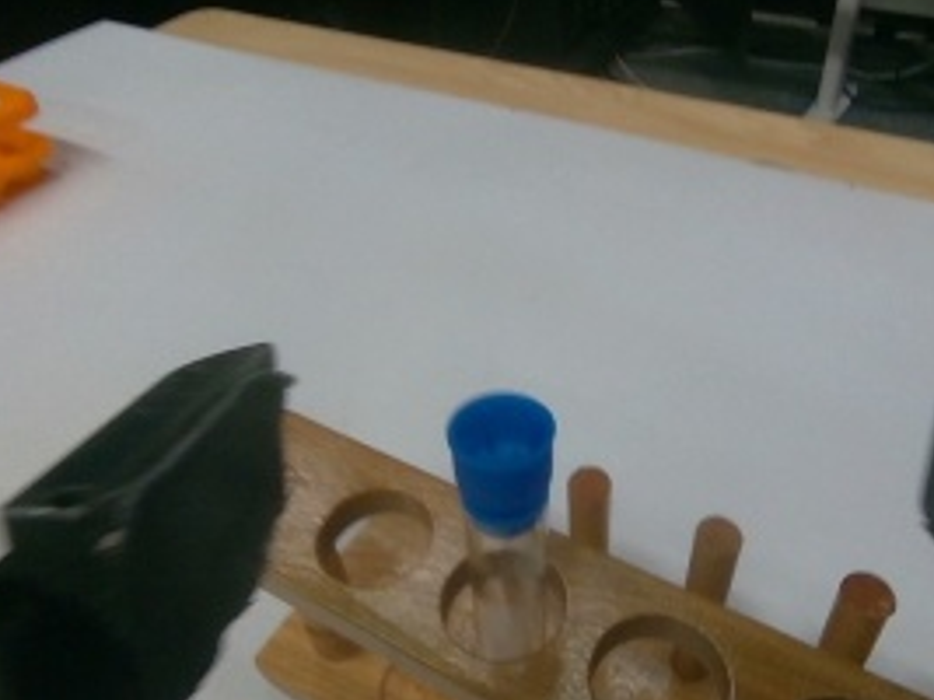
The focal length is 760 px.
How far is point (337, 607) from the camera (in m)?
0.138
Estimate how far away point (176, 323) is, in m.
0.335
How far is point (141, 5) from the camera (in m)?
1.361
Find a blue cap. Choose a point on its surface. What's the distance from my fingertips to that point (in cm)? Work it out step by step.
Where the fingertips would meet: at (586, 386), depth ≈ 11.2 cm
Blue cap: at (498, 432), depth ≈ 11.6 cm
Forward = object depth - fingertip depth = 11.6 - 11.2 = 0.4 cm
Right of the fingertips ≈ -1.3 cm
Down from the fingertips ≈ 0.7 cm
Total distance = √(forward² + right² + down²) = √(0.4² + (-1.3)² + 0.7²) = 1.5 cm
